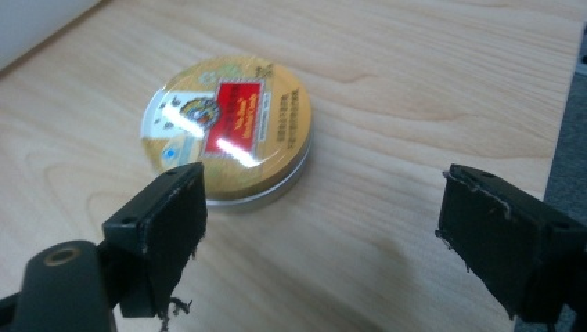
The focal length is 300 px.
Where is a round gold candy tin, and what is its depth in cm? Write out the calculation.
Position in the image: (227, 119)
Opposite edges: (141, 132), (310, 132)
Apparent span = 310 - 141 = 169 px
Physical span ~ 6.7 cm
Depth = focal length * physical span / apparent span = 300 * 6.7 / 169 = 11.9 cm
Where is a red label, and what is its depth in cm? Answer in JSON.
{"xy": [238, 94], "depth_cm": 12.8}
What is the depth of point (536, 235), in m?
0.06
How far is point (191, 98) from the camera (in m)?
0.13
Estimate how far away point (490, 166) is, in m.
0.13
